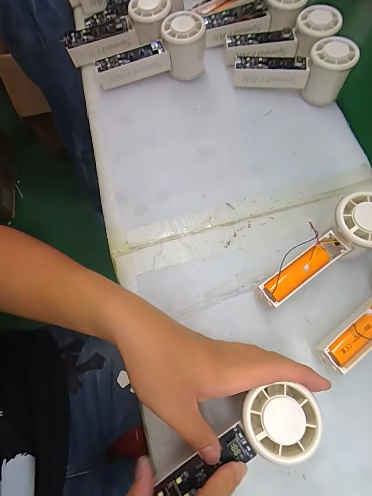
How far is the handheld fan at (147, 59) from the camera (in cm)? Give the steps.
Opposite edges: (95, 64), (205, 51)
Actual size ≈ 15.1 cm
Size in pixels = √((205 - 95)² + (64 - 51)²) = 111 px
Focal length ≈ 280 px
Depth = focal length · actual size / size in pixels = 280 · 15.1 / 111 = 38.1 cm
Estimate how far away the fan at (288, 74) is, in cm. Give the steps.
Opposite edges: (233, 85), (359, 58)
Actual size ≈ 17.2 cm
Size in pixels = √((359 - 233)² + (85 - 58)²) = 129 px
Depth = focal length · actual size / size in pixels = 280 · 17.2 / 129 = 37.3 cm
